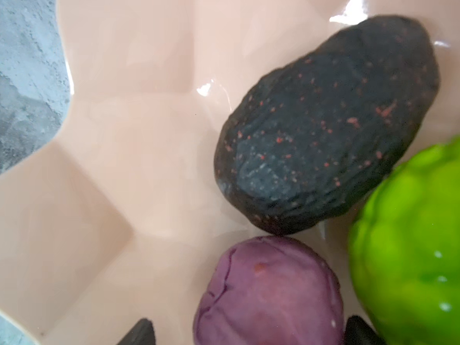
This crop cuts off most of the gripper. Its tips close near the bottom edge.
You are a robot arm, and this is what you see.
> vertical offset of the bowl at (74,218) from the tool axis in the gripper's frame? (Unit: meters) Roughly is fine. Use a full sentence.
The TCP, moving up or down in the gripper's own frame to center on the bowl at (74,218), needs to go 0.03 meters up.
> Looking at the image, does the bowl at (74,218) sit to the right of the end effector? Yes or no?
no
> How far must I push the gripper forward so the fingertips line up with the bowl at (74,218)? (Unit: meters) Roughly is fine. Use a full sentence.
The approach depth from the fingertips to the bowl at (74,218) is about 0.03 meters.
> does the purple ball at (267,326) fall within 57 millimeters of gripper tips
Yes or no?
yes
